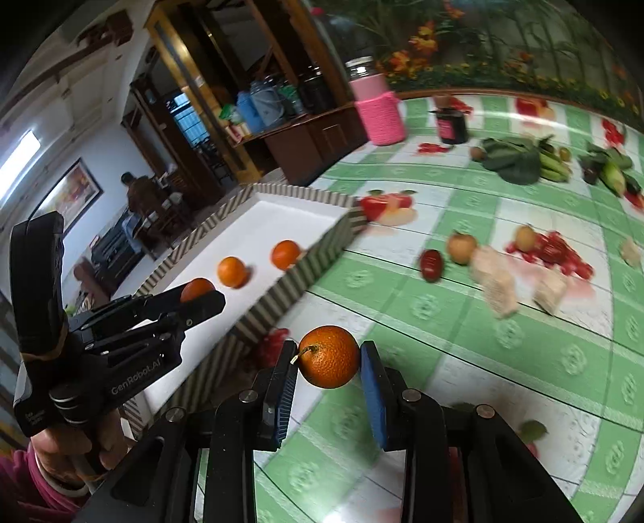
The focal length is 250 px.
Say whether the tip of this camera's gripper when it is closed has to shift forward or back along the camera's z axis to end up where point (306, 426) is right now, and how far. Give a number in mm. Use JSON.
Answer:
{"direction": "forward", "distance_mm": 21}

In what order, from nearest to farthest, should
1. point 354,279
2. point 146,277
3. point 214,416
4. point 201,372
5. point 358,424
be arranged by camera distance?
point 214,416
point 358,424
point 201,372
point 354,279
point 146,277

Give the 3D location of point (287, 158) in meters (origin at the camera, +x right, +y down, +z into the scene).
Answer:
(-0.250, -0.869, 1.521)

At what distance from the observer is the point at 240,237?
0.34 meters

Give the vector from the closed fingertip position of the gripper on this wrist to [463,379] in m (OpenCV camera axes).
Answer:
(0.087, 0.022, 0.002)

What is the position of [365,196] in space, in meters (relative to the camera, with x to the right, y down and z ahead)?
(0.056, -0.120, 0.314)

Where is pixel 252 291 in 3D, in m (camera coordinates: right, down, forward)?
(-0.076, 0.006, 0.260)

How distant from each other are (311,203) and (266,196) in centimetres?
10.9

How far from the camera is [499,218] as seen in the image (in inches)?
7.85

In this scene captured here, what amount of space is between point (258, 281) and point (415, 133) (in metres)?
0.44

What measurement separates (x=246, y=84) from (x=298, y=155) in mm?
986

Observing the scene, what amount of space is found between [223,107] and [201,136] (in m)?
2.78

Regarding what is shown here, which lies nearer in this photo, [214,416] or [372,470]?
[214,416]

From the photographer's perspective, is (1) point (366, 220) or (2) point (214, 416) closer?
(2) point (214, 416)

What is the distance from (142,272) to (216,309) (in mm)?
3751

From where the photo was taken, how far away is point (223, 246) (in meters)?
0.34

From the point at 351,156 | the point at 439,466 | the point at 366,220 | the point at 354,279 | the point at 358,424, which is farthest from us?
the point at 351,156

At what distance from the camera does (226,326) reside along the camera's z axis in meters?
0.24

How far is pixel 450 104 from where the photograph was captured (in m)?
0.29

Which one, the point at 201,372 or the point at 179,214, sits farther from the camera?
the point at 179,214

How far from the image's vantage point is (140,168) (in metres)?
3.39

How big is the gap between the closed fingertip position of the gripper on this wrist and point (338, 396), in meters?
0.05

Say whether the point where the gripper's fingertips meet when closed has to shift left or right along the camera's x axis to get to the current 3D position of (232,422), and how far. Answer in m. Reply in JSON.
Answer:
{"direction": "left", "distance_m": 0.029}

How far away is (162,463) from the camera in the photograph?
1.69 inches

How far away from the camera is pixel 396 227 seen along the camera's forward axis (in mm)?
249

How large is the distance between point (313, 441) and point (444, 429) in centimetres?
11.1

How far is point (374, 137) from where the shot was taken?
0.42 metres
